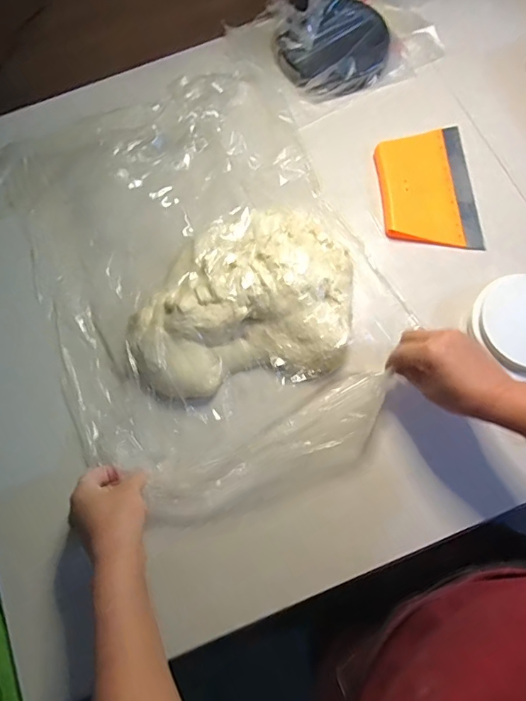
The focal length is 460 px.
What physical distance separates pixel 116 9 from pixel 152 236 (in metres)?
0.36

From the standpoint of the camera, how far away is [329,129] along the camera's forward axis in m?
0.69

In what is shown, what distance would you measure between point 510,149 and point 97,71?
0.63 m

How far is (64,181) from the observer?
642mm

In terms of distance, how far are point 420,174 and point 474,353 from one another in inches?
12.30

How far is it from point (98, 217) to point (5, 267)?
15.1 centimetres

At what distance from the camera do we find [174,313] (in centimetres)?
54.4

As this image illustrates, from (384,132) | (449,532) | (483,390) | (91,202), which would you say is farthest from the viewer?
(384,132)

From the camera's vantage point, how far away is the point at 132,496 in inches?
17.96

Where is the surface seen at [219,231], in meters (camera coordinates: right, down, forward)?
(-0.055, -0.150, 0.578)

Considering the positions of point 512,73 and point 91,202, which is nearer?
point 91,202

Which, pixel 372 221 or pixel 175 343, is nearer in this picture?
pixel 175 343

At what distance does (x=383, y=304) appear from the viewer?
0.60 metres

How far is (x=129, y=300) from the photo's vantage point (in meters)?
0.60

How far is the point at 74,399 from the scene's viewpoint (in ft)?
1.90

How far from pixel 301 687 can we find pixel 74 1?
3.289 ft

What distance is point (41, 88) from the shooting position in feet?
2.29

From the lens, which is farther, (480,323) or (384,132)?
(384,132)

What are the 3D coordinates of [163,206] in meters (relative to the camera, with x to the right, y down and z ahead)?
(-0.130, -0.189, 0.599)

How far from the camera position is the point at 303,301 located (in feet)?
1.81

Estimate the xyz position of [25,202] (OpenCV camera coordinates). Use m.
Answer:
(-0.341, -0.213, 0.657)

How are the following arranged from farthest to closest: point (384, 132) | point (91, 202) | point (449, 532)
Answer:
1. point (384, 132)
2. point (91, 202)
3. point (449, 532)

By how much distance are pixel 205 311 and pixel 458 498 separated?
14.38 inches
